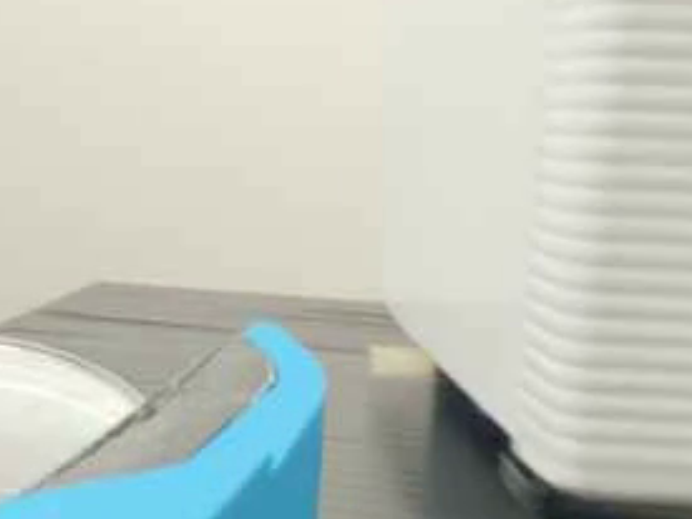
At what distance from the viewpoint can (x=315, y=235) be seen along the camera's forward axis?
1259mm

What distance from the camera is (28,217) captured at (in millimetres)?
1295

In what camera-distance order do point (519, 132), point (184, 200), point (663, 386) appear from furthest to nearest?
point (184, 200), point (519, 132), point (663, 386)

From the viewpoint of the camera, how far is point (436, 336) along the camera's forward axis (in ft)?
1.856

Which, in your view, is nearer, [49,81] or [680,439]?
[680,439]

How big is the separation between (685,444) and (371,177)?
90.9 cm

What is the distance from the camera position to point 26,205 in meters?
1.294

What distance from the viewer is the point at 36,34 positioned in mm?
1273

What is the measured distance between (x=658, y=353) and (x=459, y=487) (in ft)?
0.584

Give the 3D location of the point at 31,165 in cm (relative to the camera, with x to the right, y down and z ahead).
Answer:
(-36.5, -11.0, 128.8)

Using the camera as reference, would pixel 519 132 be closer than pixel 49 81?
Yes

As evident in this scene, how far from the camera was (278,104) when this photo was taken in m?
1.250

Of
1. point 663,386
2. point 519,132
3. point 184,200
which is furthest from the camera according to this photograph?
point 184,200

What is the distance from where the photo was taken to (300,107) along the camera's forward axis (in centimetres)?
124.8

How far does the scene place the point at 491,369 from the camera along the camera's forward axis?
0.437 m

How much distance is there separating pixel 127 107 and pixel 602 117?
3.272ft

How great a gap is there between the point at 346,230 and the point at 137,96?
0.922 ft

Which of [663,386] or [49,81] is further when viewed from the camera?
[49,81]

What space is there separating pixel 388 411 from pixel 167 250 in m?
0.686

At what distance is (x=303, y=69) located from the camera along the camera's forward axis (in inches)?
48.97

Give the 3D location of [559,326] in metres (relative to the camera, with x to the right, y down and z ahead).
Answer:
(0.063, 0.020, 0.347)

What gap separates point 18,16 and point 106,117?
0.517 feet

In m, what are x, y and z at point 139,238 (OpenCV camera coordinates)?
(-0.236, -0.024, 1.283)
